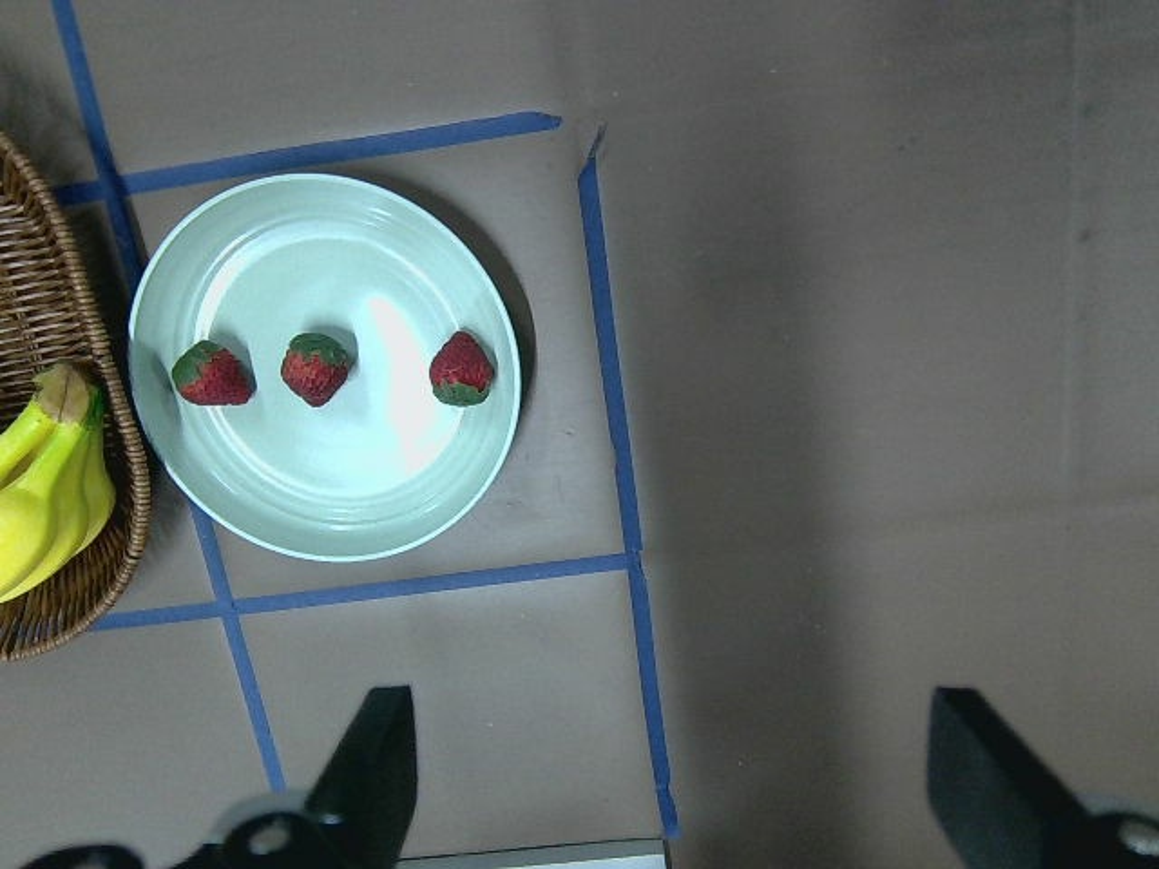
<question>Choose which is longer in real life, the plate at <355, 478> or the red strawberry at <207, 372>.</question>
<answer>The plate</answer>
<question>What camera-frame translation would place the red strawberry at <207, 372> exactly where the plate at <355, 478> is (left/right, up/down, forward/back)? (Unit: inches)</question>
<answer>2.4 in right, then 2.2 in down, then 1.7 in forward</answer>
